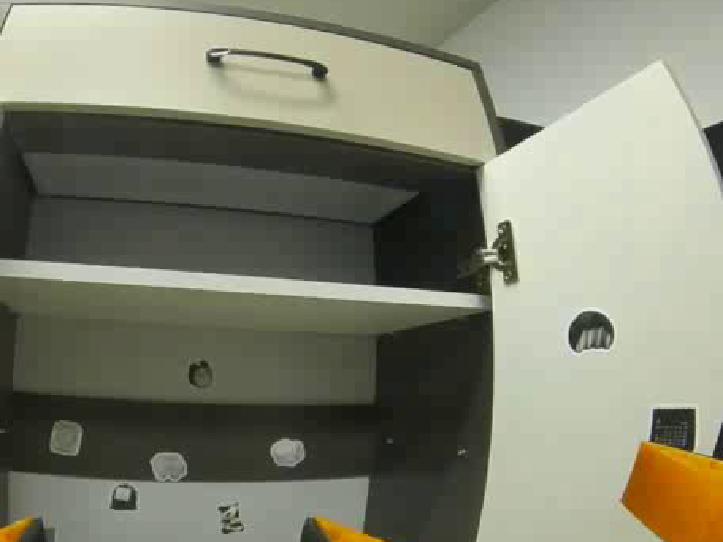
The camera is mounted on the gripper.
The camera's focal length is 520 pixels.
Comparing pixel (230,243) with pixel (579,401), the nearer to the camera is pixel (579,401).
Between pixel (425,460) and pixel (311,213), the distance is 35.8 cm.
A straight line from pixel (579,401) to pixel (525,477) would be 8.5 cm long.
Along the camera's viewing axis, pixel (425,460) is 51.8 cm out.
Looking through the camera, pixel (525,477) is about 36.0 cm away.
